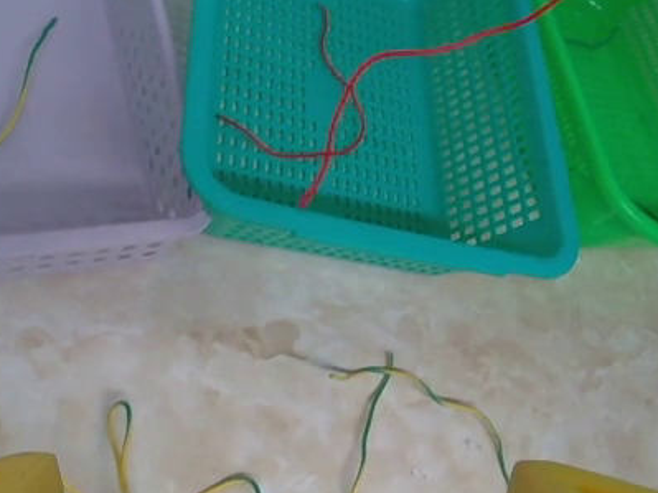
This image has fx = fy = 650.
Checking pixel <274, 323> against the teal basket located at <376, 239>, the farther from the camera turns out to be pixel <274, 323>.
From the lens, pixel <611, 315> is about fifty-eight centimetres away.
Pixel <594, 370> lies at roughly fifty-four centimetres from the camera.
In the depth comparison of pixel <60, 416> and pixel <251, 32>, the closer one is pixel <60, 416>.
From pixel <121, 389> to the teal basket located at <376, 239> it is seventeen centimetres.
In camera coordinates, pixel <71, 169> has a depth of forty centimetres.
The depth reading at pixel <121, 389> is thirty-six centimetres.
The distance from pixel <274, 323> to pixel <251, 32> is twenty-four centimetres.
